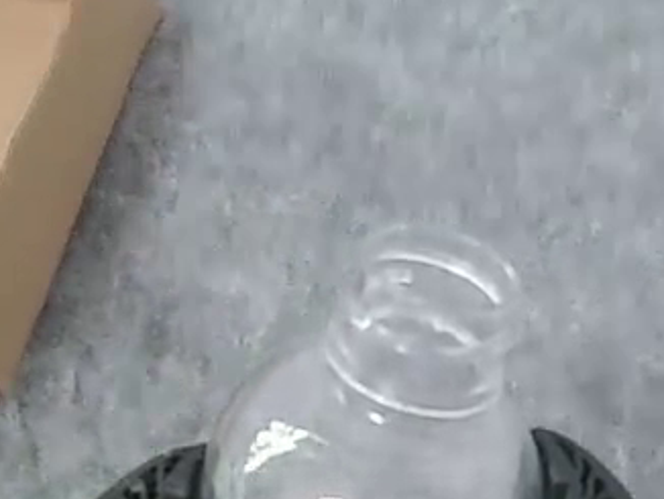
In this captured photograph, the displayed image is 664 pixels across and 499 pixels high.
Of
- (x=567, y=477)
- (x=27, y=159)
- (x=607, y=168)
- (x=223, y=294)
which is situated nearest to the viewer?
(x=567, y=477)

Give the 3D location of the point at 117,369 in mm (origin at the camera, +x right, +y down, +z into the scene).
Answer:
(-64, 36, 279)

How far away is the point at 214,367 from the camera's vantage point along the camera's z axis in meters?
0.280

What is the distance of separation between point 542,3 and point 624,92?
5.7 centimetres

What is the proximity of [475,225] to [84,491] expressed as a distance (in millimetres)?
153

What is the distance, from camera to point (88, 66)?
29.0 centimetres

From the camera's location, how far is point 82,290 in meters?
0.297

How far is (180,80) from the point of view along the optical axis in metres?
0.355

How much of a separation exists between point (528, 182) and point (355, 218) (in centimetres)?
6.5

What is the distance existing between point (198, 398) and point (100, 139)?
9.5cm

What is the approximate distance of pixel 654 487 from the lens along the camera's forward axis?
0.257 meters

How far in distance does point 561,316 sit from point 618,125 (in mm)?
93

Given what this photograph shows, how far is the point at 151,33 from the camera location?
35.2 centimetres

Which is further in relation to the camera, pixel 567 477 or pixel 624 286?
pixel 624 286

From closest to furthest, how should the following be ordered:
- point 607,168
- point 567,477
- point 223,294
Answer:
point 567,477, point 223,294, point 607,168

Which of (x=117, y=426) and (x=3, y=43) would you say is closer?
(x=117, y=426)

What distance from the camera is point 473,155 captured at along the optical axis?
0.335m

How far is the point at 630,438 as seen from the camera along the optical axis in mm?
267

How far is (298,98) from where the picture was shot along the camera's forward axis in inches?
13.81

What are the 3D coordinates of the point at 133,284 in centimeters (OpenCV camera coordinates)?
(-6.3, 1.1, 29.8)

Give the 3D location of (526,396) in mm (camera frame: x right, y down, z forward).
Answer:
(60, 45, 276)

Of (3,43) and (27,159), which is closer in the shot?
(27,159)

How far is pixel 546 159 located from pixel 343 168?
7.5 centimetres
